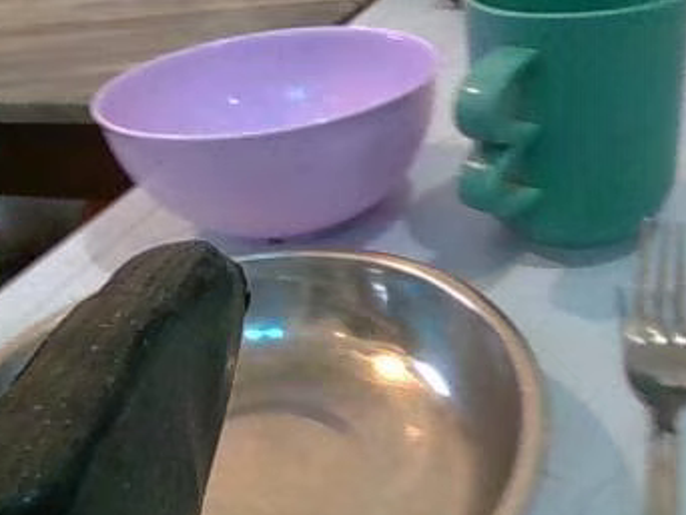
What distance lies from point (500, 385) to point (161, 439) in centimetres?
15.0

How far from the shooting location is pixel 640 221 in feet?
0.941

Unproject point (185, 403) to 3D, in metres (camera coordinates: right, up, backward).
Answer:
(-0.015, -0.014, -0.082)

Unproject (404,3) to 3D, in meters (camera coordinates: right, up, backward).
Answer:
(0.052, 0.215, -0.681)

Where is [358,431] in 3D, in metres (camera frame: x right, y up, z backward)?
(0.005, -0.049, -0.233)

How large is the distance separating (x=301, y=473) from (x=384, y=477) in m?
0.024

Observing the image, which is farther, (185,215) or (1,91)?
(1,91)

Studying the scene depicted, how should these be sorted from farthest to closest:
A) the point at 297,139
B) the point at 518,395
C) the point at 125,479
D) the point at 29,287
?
the point at 29,287 > the point at 297,139 > the point at 518,395 > the point at 125,479

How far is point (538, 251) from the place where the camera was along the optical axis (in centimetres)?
30.3

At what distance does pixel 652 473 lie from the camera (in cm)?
20.6

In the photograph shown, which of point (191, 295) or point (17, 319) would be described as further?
point (17, 319)

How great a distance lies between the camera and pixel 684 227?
1.017 ft

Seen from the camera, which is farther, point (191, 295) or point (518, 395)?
point (518, 395)

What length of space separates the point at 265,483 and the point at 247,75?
0.227 m

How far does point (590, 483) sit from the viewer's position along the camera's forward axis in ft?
0.678

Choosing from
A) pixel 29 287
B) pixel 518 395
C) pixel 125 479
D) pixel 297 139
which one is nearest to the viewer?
pixel 125 479

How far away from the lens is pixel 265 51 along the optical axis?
1.299 feet

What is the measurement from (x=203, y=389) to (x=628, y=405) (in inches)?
6.79

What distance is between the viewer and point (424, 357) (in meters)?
0.242

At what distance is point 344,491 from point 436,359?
0.154 ft

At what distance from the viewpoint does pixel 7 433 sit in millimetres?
65

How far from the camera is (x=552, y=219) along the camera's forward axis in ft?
0.917

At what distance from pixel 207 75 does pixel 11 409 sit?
1.107ft
